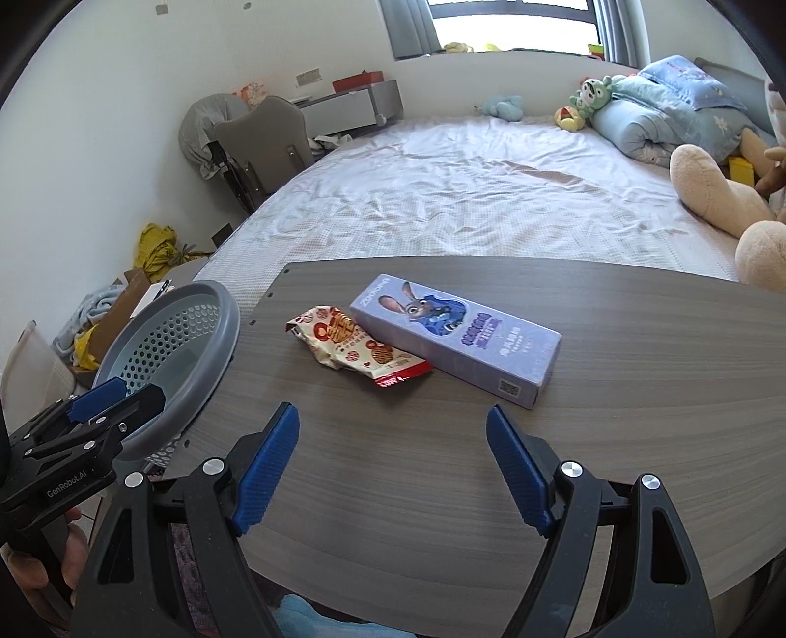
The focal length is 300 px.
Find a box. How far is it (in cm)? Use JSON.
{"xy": [500, 353], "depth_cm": 17.2}
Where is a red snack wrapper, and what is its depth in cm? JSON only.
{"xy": [334, 337], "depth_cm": 24.1}
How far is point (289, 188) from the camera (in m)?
0.918
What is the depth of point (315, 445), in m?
0.192
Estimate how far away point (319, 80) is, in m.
1.301
